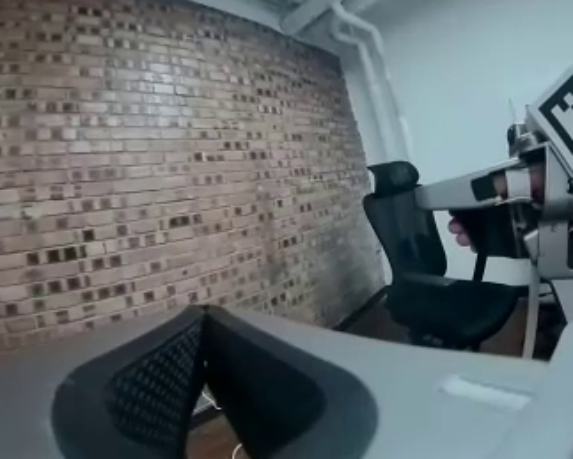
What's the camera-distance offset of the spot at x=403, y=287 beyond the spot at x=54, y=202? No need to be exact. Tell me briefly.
By about 0.6 m.

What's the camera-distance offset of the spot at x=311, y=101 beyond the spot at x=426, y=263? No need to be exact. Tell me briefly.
By about 0.5 m.

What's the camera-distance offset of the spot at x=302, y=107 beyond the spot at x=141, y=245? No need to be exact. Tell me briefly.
By about 0.9 m.

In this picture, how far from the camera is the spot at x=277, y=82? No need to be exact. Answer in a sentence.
The camera is 1.7 m from the spot at x=277, y=82.

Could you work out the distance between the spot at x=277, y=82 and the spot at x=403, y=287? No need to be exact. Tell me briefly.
Around 1.5 m, point to point.

